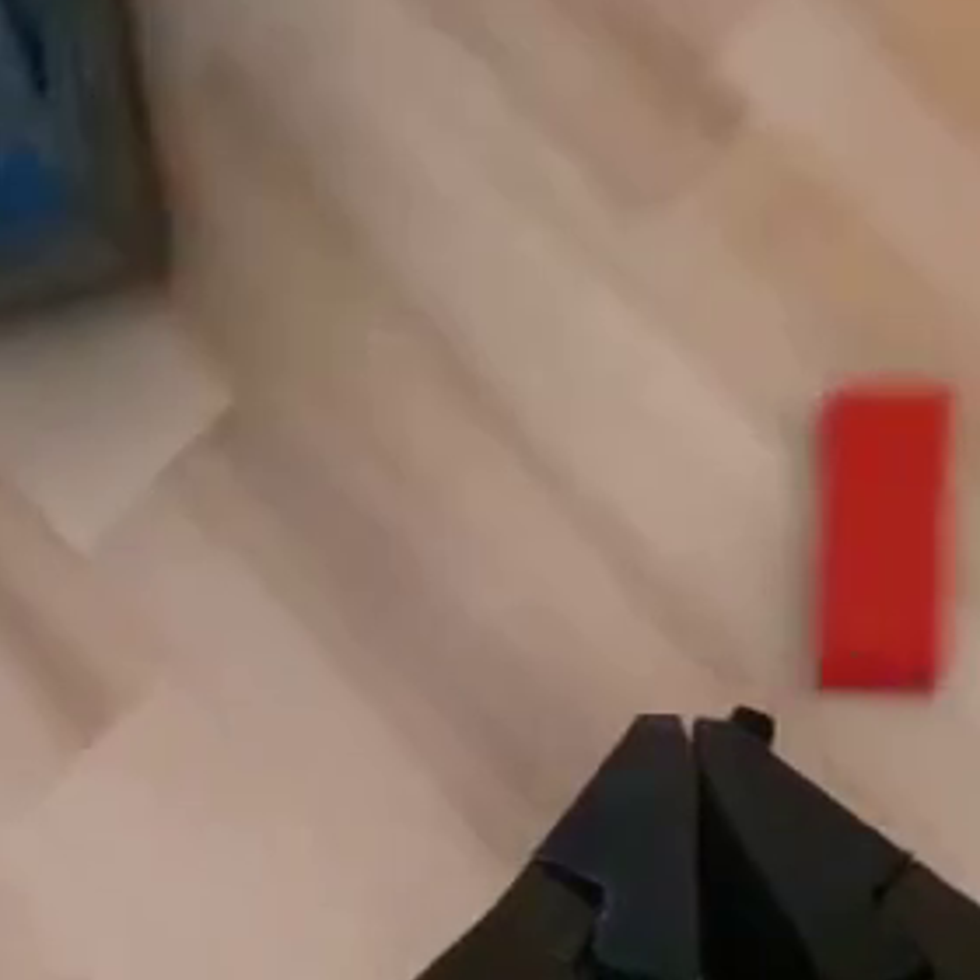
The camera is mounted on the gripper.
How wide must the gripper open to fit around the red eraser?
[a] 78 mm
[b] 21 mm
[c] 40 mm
[b]
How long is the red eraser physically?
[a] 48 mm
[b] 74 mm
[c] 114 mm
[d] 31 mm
[a]
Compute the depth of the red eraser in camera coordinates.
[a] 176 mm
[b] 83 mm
[a]
